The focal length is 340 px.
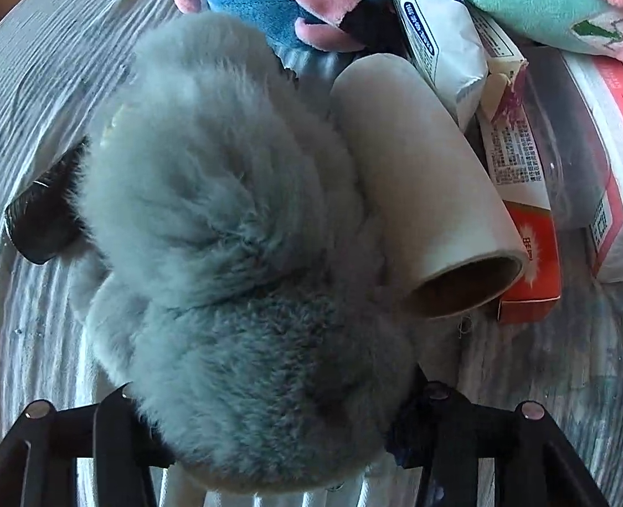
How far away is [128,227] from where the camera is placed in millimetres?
71

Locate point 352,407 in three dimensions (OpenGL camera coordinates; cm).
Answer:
(1.0, -3.7, -7.5)

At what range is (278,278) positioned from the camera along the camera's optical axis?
74 millimetres

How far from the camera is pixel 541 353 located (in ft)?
0.42

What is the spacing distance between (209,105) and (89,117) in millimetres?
141

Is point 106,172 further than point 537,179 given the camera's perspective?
No

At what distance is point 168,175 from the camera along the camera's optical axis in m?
0.07

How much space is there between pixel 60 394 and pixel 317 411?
0.12m

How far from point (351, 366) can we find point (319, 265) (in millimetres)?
25

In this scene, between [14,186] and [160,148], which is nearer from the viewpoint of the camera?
[160,148]

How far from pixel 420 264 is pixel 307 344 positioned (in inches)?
1.42

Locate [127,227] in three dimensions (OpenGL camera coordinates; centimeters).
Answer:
(-4.3, 0.6, -7.1)

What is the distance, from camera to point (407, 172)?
0.311ft

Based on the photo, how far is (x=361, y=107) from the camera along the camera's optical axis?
0.358 feet

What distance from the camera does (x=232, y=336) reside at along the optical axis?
0.232 feet

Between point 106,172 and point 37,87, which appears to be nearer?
point 106,172

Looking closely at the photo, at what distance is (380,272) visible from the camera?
0.09 meters

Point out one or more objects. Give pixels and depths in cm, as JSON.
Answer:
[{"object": "fluffy grey plush toy", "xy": [240, 252], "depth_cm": 7.1}, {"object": "black cylinder", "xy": [43, 218], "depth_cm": 11.4}, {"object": "cardboard core", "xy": [433, 191], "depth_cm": 8.9}]
